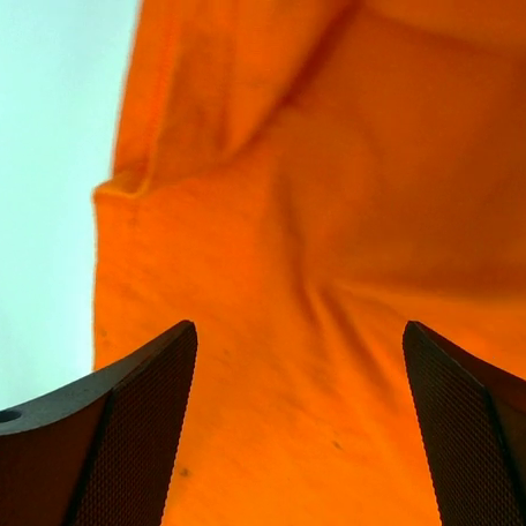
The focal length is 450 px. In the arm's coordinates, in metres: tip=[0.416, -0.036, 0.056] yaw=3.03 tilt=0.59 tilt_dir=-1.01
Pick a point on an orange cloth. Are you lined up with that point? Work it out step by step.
Orange cloth: at (339, 171)
Where the gripper would land: (336, 287)
Gap right in the picture ≈ 0.000 m
Gap up in the picture ≈ 0.046 m
Picture right, in the arm's axes = (cos(yaw), sin(yaw)) = (cos(3.03), sin(3.03)) = (-0.994, 0.111)
Picture up, in the arm's axes = (-sin(yaw), cos(yaw)) = (-0.111, -0.994)
Move = gap right * picture right + gap up * picture up = 0.000 * (-0.994, 0.111) + 0.046 * (-0.111, -0.994) = (-0.005, -0.046) m
New position = tip + move = (0.416, -0.036) + (-0.005, -0.046) = (0.411, -0.082) m
Distance to move = sqrt((-0.005)^2 + (-0.046)^2) = 0.046 m
Lined up (within 0.02 m)? 0.046 >= 0.02, so no
